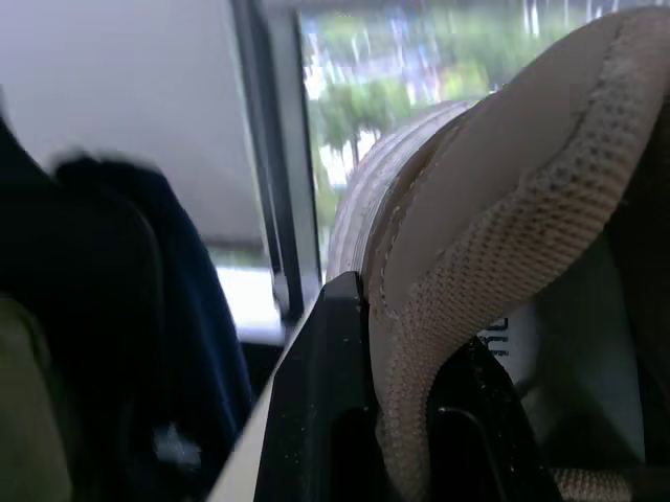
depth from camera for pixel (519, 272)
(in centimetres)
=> 5.4 centimetres
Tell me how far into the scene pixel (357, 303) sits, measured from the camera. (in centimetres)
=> 7.4 centimetres
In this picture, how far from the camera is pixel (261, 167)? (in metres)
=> 0.604 metres
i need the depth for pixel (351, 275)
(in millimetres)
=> 85 millimetres
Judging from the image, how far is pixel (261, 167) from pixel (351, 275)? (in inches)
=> 21.5 inches
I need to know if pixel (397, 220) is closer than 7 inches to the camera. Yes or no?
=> yes
